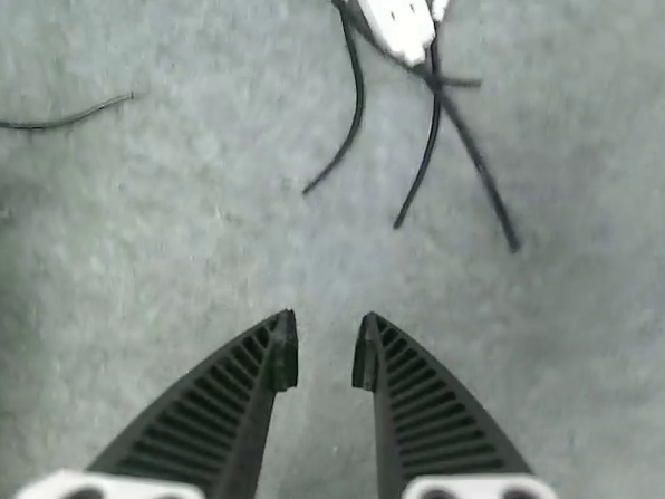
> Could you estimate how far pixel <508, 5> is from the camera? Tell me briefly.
The distance between the lens and pixel <508, 5> is 29.7cm.
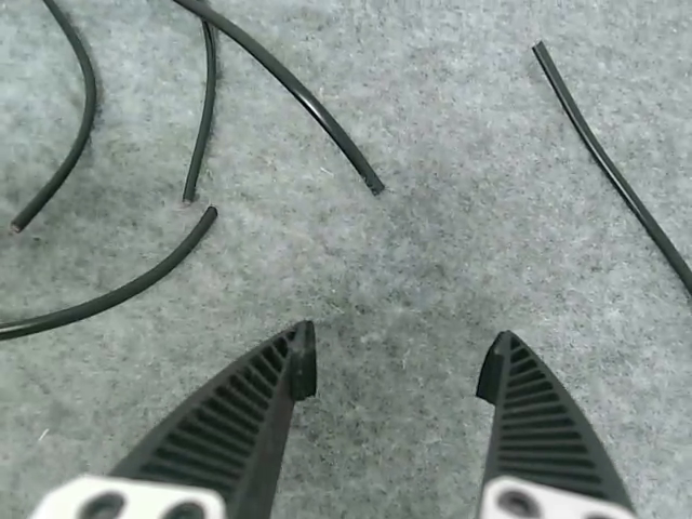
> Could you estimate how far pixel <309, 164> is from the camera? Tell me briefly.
The distance between the lens and pixel <309, 164> is 18.4cm.
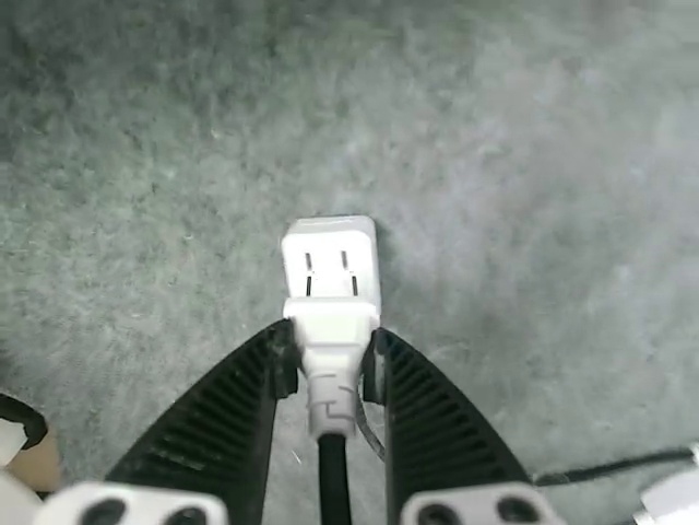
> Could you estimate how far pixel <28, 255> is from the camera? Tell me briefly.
The distance between the lens and pixel <28, 255> is 18.6cm.
